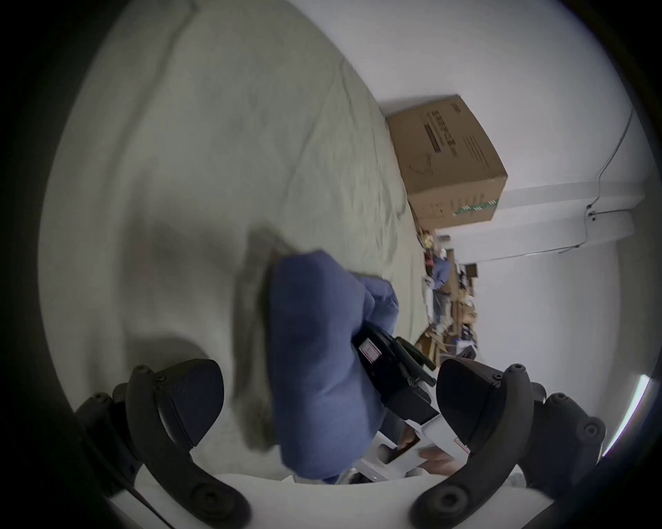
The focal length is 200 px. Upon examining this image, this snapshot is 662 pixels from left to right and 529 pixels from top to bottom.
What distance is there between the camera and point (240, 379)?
95 millimetres

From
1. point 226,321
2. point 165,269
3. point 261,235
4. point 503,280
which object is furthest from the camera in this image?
point 503,280

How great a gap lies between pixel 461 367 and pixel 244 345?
11.4cm

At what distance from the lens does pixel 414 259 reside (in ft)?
2.06

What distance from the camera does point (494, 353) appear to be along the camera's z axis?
2.17m

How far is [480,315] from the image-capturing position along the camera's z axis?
95.88 inches

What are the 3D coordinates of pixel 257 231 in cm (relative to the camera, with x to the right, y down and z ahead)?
(-5.0, -2.3, 12.5)

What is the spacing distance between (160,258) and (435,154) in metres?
1.00

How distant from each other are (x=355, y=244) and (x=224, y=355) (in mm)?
194

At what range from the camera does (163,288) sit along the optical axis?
70 millimetres

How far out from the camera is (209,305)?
8.9cm

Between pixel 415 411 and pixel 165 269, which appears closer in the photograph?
pixel 165 269

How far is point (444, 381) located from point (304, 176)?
0.20 m

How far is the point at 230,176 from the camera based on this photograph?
110 mm

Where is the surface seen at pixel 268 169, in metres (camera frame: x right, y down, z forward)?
(-0.050, -0.077, 0.140)

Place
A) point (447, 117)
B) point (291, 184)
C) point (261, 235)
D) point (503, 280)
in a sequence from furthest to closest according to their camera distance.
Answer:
point (503, 280), point (447, 117), point (291, 184), point (261, 235)

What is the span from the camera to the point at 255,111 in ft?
0.43

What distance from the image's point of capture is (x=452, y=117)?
0.68 meters

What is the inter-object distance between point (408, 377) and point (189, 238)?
190mm

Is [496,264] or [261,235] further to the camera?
[496,264]

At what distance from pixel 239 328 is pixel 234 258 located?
0.04 m

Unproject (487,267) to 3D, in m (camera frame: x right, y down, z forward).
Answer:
(2.474, 0.041, 2.478)

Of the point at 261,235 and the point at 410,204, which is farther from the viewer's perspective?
the point at 410,204
